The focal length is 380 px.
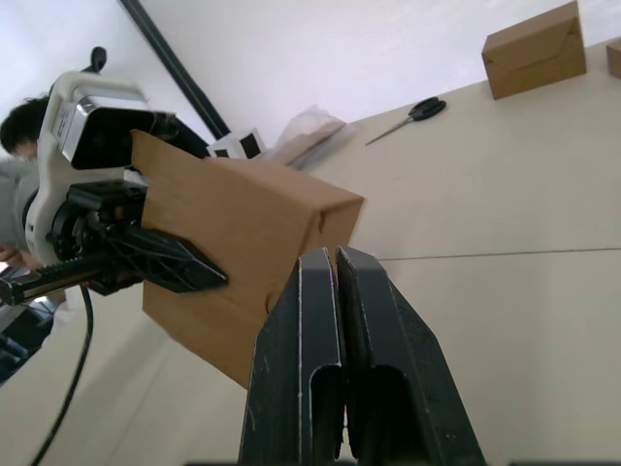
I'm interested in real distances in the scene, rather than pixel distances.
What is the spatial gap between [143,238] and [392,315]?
157mm

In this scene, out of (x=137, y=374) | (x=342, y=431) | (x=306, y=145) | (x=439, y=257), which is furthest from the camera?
(x=306, y=145)

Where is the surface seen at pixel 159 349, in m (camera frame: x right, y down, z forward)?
(-0.175, 0.139, 0.437)

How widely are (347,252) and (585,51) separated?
565 millimetres

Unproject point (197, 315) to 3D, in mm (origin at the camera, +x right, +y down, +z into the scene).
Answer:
(-57, 43, 191)

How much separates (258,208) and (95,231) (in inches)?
3.94

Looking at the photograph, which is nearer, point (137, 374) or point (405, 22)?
point (137, 374)

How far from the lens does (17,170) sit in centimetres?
22.3

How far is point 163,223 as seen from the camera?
194 mm

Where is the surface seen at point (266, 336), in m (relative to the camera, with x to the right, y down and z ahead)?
(-0.008, 0.019, 0.067)

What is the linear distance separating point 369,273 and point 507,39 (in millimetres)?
511

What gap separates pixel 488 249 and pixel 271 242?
0.21 meters

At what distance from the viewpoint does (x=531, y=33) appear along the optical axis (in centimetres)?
44.4

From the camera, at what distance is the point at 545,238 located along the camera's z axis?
28.1cm

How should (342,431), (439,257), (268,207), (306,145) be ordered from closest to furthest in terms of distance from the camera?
1. (342,431)
2. (268,207)
3. (439,257)
4. (306,145)

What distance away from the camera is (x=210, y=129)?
41.36 inches

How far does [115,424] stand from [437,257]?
13.60 inches

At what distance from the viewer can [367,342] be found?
63mm

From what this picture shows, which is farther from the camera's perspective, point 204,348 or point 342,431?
point 204,348

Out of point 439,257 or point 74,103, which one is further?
point 439,257

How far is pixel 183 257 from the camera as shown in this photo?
0.18 meters

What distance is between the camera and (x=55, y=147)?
190 mm

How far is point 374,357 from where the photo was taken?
0.06 m
